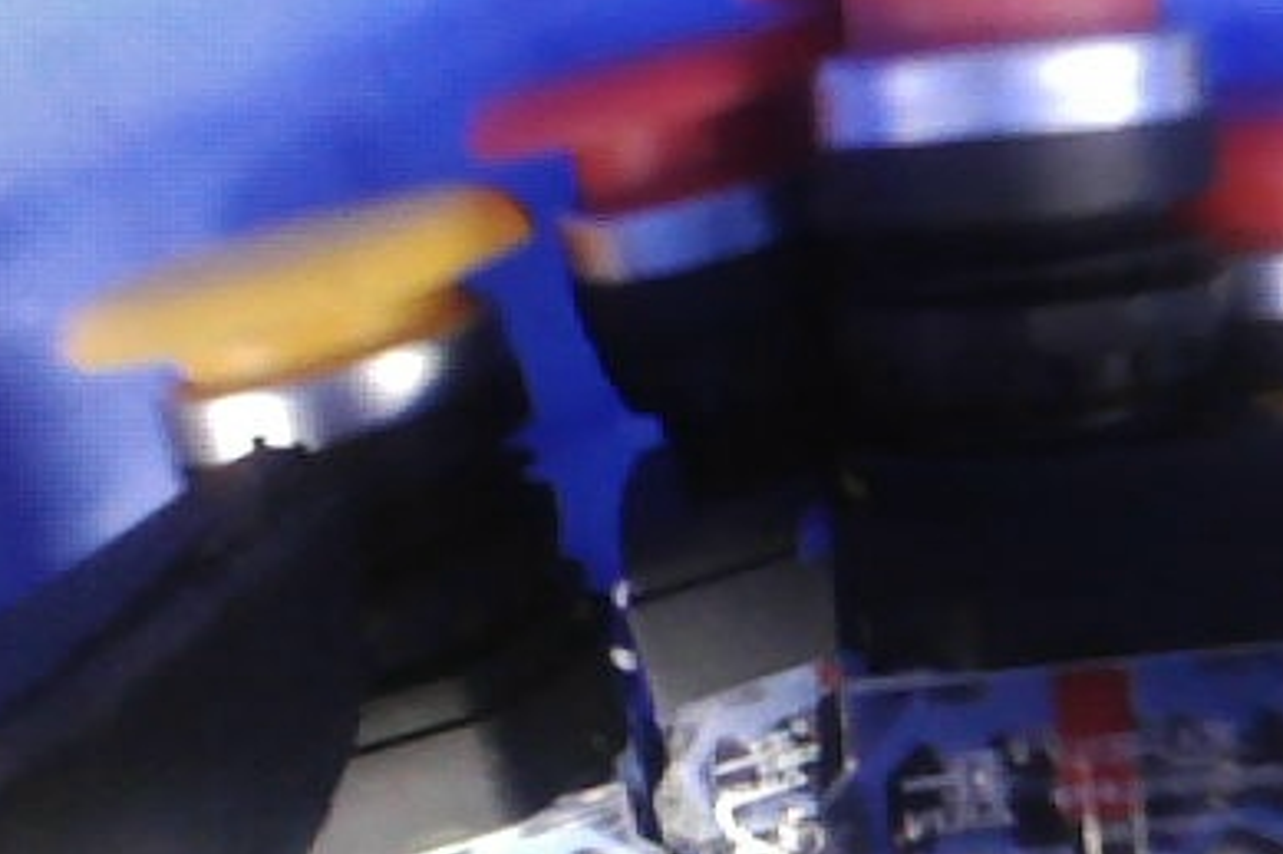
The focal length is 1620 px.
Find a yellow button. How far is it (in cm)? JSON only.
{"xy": [278, 305], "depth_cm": 12.2}
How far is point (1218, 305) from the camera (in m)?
0.112
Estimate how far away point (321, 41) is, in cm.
15.3
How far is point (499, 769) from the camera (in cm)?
13.0
